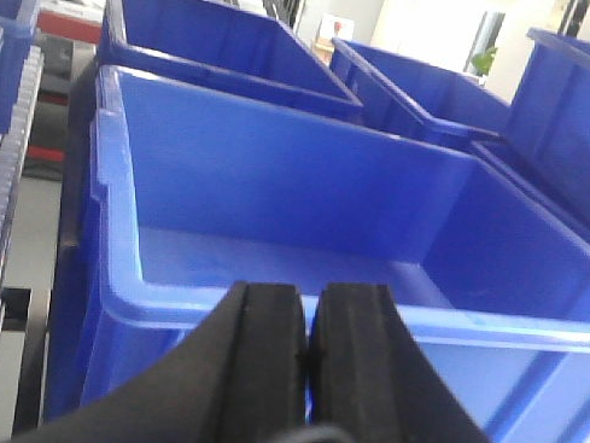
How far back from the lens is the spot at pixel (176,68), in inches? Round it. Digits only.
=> 24
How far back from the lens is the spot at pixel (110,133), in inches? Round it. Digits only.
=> 18
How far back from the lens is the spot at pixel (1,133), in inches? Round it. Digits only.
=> 26
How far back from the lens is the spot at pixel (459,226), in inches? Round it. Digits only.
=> 29
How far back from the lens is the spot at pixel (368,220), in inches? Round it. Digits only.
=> 29
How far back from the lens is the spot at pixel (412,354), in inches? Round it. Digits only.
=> 4
